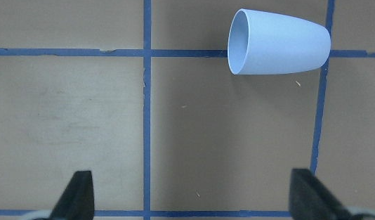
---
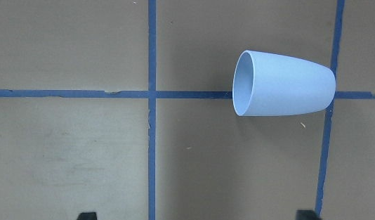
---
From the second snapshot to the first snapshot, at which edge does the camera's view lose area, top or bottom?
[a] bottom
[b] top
[b] top

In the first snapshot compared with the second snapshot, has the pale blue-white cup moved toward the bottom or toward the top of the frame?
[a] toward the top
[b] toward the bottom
[a] toward the top

